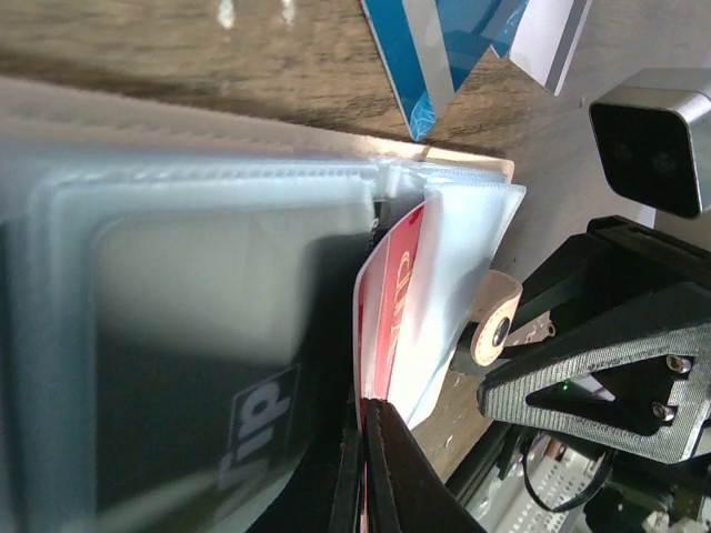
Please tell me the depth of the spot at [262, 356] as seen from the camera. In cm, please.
Around 8.1 cm.
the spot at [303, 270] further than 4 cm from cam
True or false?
True.
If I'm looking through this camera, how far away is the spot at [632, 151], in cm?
Around 15.1 cm.
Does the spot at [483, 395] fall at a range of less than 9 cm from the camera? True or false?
False.
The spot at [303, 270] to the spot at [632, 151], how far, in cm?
Around 13.5 cm.
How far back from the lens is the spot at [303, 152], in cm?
Around 7.5 cm.
